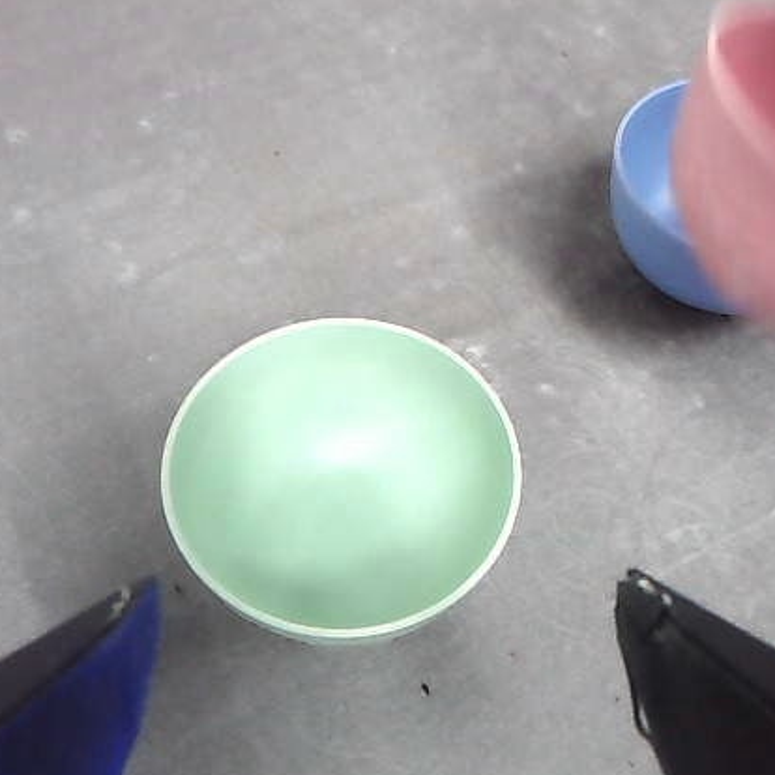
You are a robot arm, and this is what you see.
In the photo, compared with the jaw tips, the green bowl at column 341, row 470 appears higher.
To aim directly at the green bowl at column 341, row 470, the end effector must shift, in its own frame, down.
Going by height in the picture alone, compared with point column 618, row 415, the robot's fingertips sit lower.
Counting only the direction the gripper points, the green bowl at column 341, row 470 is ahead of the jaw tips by 28 centimeters.
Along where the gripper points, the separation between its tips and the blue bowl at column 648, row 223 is 34 centimeters.
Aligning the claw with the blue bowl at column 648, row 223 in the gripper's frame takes 13 centimeters to the right and 2 centimeters up.
